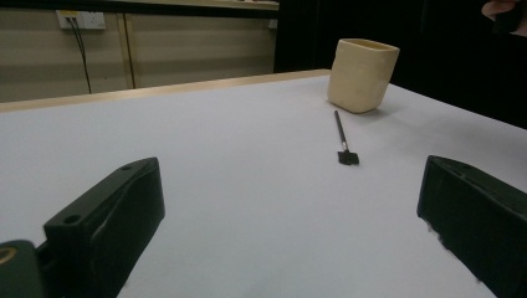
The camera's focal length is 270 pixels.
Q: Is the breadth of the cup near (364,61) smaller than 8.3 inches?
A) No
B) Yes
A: B)
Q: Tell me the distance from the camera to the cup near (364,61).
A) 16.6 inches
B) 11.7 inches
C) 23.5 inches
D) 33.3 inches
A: A)
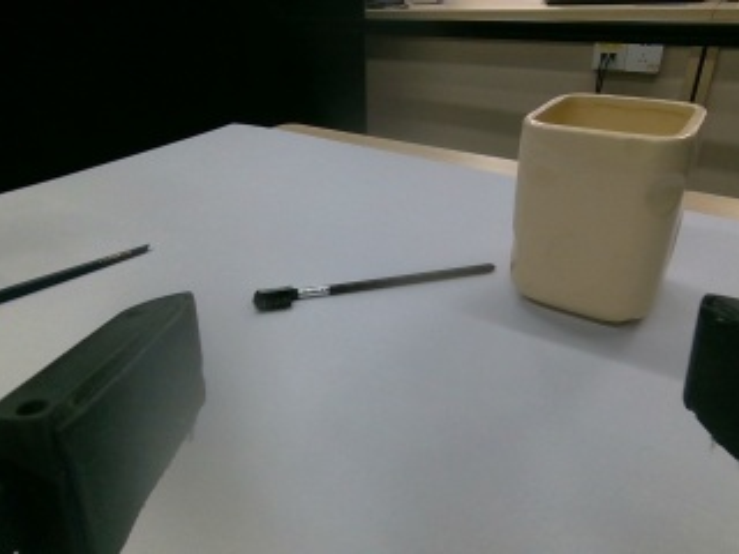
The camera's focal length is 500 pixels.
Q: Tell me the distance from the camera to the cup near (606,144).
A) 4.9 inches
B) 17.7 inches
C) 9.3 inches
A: C)
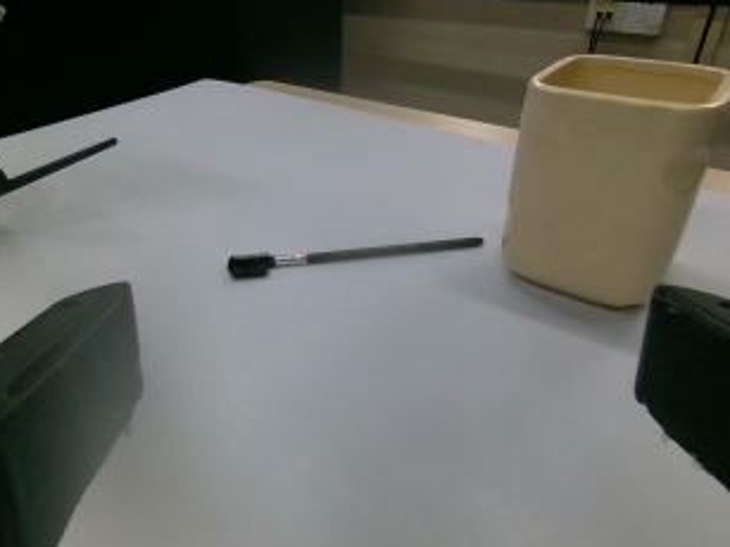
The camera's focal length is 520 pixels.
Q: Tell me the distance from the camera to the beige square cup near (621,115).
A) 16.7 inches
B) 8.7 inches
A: B)
